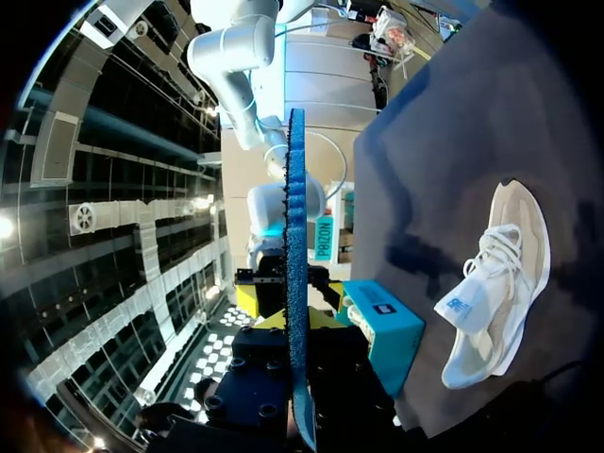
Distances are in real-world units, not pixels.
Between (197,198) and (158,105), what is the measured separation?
3845 millimetres

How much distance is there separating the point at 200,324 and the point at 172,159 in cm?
632.1

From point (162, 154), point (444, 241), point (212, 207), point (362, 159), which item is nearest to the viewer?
point (444, 241)

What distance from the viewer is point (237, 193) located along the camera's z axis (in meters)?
2.197

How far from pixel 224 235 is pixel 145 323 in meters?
4.603

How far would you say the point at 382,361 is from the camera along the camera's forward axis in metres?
0.370

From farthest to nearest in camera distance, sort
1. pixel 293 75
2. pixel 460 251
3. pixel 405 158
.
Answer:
pixel 293 75, pixel 405 158, pixel 460 251

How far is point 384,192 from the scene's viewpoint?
64.1 centimetres

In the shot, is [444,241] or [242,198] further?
[242,198]

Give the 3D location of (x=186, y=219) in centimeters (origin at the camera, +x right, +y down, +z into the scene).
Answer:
(-399.4, -41.9, 619.0)

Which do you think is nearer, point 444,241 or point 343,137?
point 444,241

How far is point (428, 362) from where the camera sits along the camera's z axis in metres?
0.315

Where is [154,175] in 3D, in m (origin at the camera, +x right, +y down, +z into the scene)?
(-4.207, -1.624, 4.458)

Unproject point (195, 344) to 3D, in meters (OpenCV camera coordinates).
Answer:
(-4.064, 4.421, 6.070)

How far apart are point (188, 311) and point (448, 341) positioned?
779.9cm

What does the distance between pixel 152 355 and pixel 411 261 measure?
6797 millimetres

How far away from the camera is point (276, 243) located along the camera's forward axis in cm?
41.1

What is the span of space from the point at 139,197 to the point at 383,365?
19.343 feet

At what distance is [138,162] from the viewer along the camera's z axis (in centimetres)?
375.9

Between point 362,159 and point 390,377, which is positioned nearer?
point 390,377

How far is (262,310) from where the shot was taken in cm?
29.4

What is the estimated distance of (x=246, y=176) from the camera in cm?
213.1

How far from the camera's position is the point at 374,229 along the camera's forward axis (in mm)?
737
